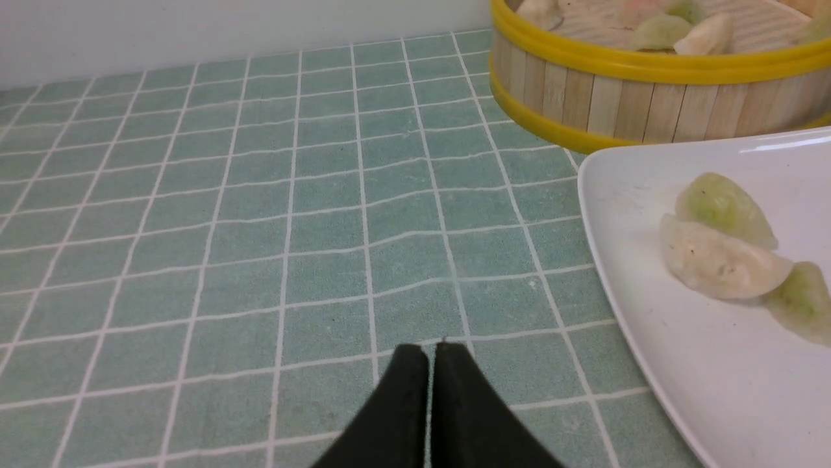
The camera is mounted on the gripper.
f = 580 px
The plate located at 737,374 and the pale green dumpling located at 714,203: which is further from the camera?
Probably the pale green dumpling.

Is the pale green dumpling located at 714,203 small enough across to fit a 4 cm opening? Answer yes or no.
Yes

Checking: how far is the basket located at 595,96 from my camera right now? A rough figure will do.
37 cm, roughly.

